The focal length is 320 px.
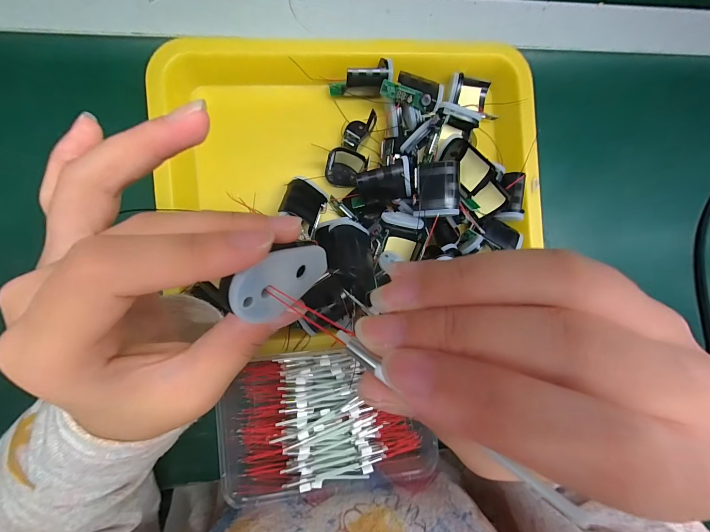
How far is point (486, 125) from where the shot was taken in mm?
321

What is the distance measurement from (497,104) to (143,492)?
1.482 ft

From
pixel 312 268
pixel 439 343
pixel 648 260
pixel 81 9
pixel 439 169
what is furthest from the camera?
pixel 648 260

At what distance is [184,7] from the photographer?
0.281 metres

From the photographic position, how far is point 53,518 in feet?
0.544

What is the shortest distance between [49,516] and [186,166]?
236 mm

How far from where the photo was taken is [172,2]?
280mm

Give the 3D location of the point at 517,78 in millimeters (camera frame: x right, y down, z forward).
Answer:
(149, -172, 291)

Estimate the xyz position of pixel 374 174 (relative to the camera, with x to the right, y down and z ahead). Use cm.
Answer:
(1.5, -7.2, 24.9)

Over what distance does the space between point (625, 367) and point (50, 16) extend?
1.476 feet

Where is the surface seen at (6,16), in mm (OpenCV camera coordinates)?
(-295, -211, 269)

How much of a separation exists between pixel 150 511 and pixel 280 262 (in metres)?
0.294

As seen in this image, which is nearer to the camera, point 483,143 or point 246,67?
point 246,67

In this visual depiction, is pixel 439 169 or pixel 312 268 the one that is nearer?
pixel 312 268

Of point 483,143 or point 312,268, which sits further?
point 483,143

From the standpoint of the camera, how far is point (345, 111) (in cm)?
30.0

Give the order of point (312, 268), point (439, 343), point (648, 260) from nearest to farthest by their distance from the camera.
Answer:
point (439, 343) < point (312, 268) < point (648, 260)

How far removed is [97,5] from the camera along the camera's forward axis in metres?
0.276

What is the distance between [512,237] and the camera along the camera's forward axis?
0.289 m

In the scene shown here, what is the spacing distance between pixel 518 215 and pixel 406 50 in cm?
17.9

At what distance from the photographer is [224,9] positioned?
0.282m

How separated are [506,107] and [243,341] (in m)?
0.320

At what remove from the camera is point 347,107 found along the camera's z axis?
300 mm
